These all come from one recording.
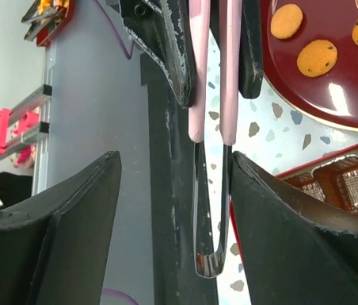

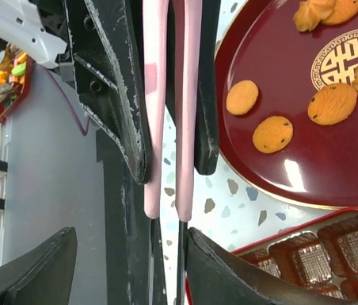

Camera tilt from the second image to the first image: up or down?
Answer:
down
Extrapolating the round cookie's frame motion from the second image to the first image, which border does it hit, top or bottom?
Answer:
top
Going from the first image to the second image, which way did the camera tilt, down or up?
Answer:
up
